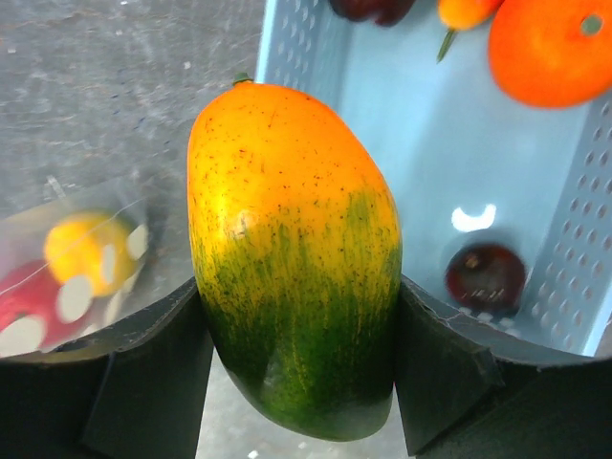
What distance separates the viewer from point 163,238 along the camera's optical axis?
13.66 inches

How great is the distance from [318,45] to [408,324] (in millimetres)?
218

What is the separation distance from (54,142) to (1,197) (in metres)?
0.097

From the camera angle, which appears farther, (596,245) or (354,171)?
(596,245)

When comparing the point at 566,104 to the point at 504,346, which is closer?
the point at 504,346

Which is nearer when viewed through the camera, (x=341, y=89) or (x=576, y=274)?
(x=576, y=274)

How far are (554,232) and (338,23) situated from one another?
0.686 feet

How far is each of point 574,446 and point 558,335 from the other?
0.212 m

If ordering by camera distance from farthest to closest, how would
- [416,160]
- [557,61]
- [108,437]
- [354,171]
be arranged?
[416,160] → [557,61] → [354,171] → [108,437]

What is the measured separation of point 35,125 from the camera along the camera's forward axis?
0.362 meters

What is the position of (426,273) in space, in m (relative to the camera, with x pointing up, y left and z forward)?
(-0.034, -0.093, 0.290)

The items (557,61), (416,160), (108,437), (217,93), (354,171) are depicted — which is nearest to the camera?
(108,437)

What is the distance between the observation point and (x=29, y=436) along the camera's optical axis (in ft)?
0.161

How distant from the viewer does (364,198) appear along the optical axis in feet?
0.321

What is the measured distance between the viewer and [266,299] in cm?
9.8

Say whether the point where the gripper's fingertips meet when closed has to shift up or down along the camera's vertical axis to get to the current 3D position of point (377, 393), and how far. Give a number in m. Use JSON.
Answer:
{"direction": "down", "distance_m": 0.035}

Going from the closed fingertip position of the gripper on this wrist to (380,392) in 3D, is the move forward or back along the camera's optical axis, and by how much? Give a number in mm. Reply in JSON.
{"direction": "back", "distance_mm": 30}

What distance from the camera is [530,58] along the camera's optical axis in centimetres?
20.8

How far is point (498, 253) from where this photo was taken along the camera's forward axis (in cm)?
24.5

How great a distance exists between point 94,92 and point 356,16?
246 millimetres

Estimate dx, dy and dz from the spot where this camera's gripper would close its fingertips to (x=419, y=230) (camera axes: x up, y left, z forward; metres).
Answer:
(0.017, -0.088, 0.136)

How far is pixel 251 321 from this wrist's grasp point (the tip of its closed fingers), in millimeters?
51

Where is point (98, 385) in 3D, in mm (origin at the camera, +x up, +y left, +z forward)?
(-25, 33, 59)

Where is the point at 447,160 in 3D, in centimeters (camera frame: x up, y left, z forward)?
(5.1, -10.3, 27.1)

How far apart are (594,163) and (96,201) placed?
0.402 meters

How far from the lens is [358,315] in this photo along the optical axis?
0.336 ft

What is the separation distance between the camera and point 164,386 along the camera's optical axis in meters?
0.086
